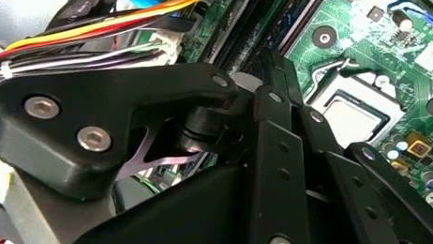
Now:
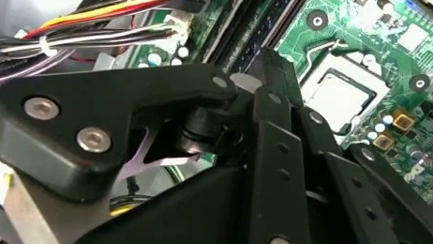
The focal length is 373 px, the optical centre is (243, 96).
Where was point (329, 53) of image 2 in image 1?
[337, 73]
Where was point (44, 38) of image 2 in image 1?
[7, 63]
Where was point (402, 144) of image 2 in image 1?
[416, 171]
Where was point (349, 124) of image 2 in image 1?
hidden
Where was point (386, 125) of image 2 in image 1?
[400, 151]
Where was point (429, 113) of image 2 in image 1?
out of view
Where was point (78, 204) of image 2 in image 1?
on the gripper
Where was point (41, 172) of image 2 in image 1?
on the gripper
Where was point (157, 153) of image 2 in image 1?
on the gripper
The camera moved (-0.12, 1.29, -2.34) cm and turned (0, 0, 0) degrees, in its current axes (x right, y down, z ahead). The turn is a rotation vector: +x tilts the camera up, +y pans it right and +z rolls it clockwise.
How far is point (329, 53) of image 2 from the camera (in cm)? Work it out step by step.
In image 1: (337, 73)
Lens distortion: small
Without the rotation = (337, 73) rotated by (0, 0, 0) degrees = (337, 73)
Parallax in y = 73 - 53 = 20 px
Pixels from centre = 73 - 96 = -23 px
Depth = (focal length · move down - pixels from centre · move ahead) / parallax = (373 · 1.29 - (-23) · (-2.34)) / 20 = (481.17 - 53.82) / 20 = 427.35 / 20 = 21.4 cm
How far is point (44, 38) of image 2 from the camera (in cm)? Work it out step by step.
In image 1: (7, 63)
Lens distortion: small
Without the rotation = (7, 63) rotated by (0, 0, 0) degrees = (7, 63)
Parallax in x = 7 - 44 = -37 px
Pixels from centre = 7 - 243 = -236 px
Depth = (focal length · move right - pixels from centre · move ahead) / parallax = (373 · (-0.12) - (-236) · (-2.34)) / (-37) = (-44.76 - 552.24) / (-37) = -597 / (-37) = 16.1 cm
